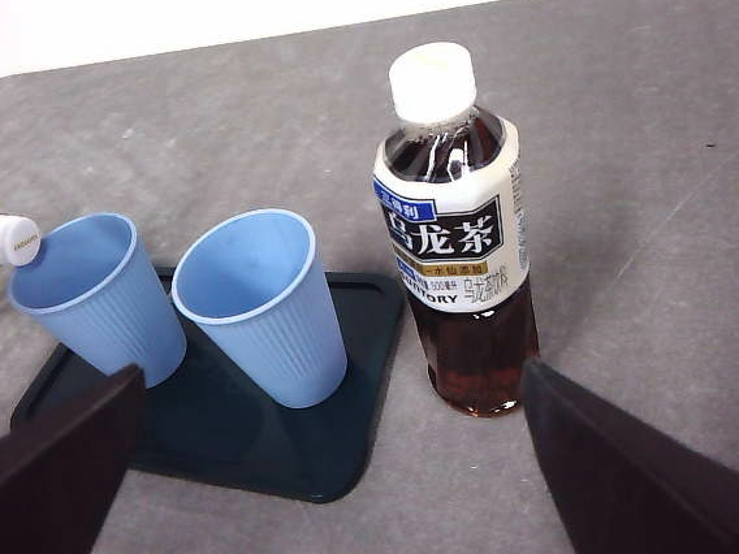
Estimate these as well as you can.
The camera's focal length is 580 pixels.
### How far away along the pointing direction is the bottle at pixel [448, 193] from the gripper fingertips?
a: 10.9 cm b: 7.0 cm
a

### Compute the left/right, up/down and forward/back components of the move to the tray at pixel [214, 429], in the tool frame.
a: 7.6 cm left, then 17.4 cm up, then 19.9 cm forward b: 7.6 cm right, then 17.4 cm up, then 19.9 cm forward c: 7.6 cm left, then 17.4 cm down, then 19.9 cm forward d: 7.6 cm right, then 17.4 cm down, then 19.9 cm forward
c

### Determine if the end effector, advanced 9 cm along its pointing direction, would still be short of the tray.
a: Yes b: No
a

